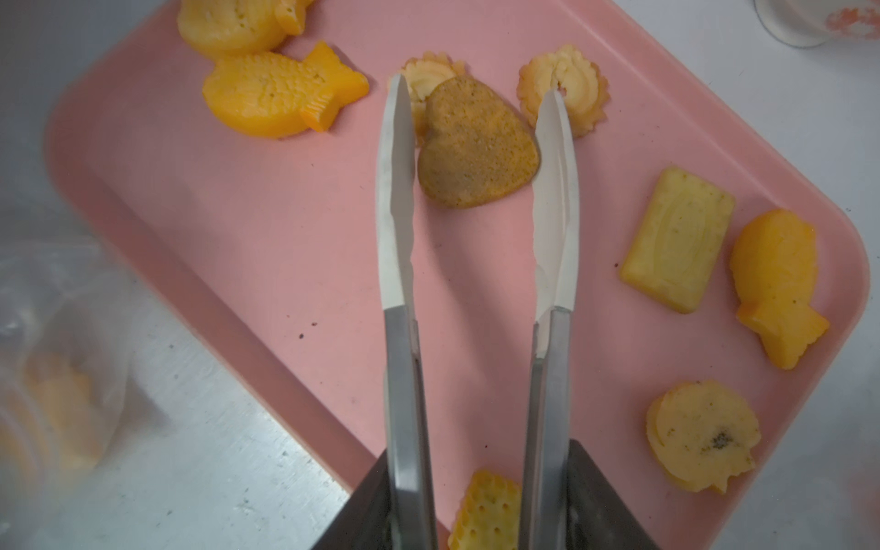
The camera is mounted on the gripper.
- How far left or right should I steer the arm to line up with the pink tray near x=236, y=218?
- 4.1 inches left
- How deep is the pink tray relative to the fingertips, in the gripper's pointing direction?
- about 2.9 inches
- Gripper frame: the pink tray's up/down offset from the tool axis?
- 2.0 inches up
